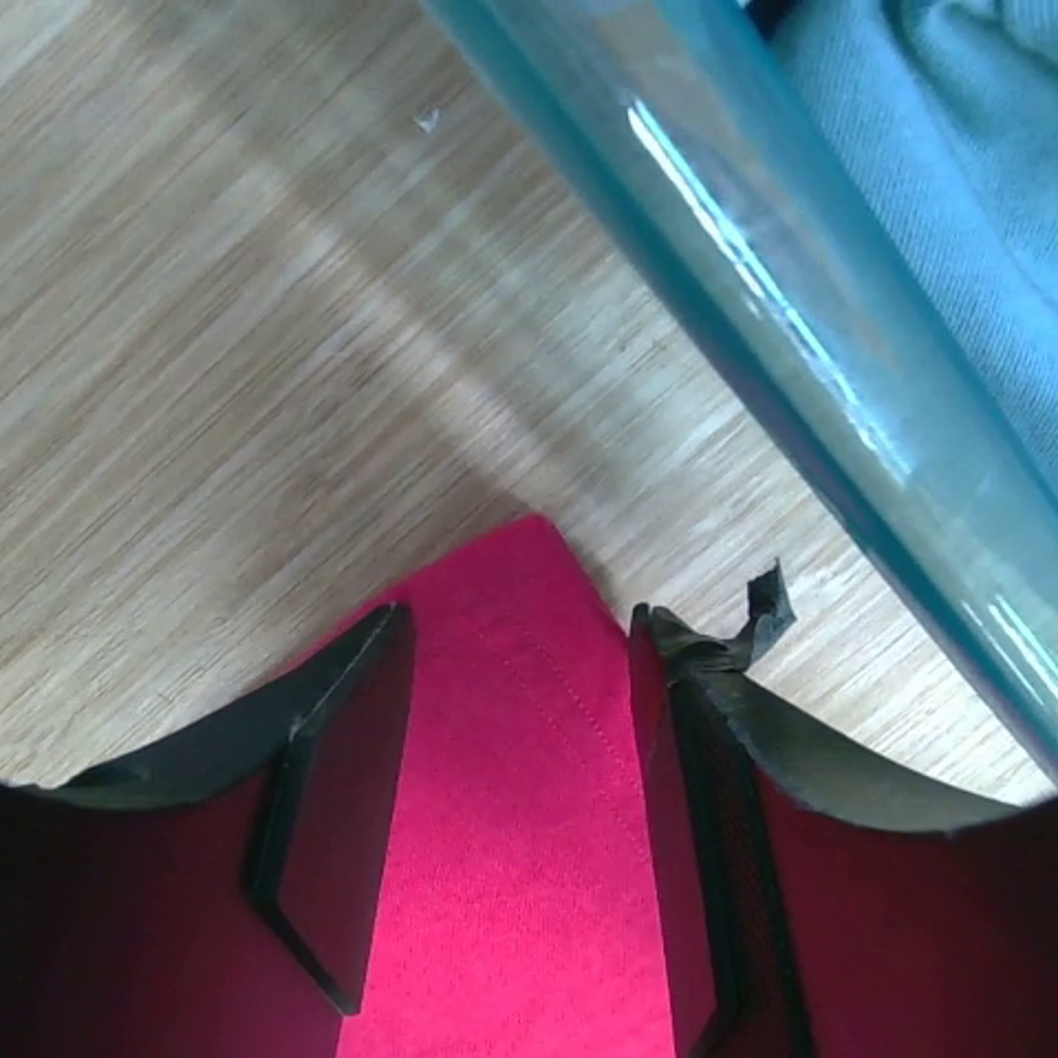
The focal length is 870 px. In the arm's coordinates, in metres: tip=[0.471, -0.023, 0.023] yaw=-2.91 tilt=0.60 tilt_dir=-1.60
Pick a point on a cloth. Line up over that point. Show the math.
Cloth: at (1037, 144)
Spot straight below the gripper: (509, 614)
Offset right in the picture ≈ 0.056 m
Offset up in the picture ≈ 0.075 m
Picture right, in the arm's axes = (cos(yaw), sin(yaw)) = (cos(-2.91), sin(-2.91)) = (-0.973, -0.230)
Picture up, in the arm's axes = (-sin(yaw), cos(yaw)) = (0.230, -0.973)
Move = offset right × picture right + offset up × picture up = 0.056 × (-0.973, -0.230) + 0.075 × (0.230, -0.973) = (-0.037, -0.086) m
New position = tip + move = (0.471, -0.023) + (-0.037, -0.086) = (0.434, -0.109) m
Distance to move = √((-0.037)² + (-0.086)²) = 0.094 m
Lined up already (within 0.02 m)? 0.094 ≥ 0.02, so no
